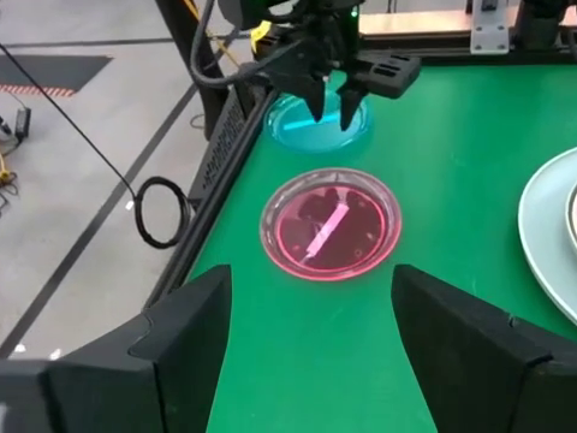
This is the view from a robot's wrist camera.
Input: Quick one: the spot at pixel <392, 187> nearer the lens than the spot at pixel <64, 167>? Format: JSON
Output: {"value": true}
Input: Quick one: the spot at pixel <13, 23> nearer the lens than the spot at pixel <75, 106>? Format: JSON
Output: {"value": false}
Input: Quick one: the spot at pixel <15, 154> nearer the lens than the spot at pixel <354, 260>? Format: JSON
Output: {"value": false}
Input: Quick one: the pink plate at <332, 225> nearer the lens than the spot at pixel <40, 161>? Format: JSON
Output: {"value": true}
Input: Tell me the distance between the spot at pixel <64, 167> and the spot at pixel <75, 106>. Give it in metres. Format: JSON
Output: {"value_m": 0.65}
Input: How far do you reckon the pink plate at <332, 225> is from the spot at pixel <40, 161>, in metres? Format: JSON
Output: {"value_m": 2.41}
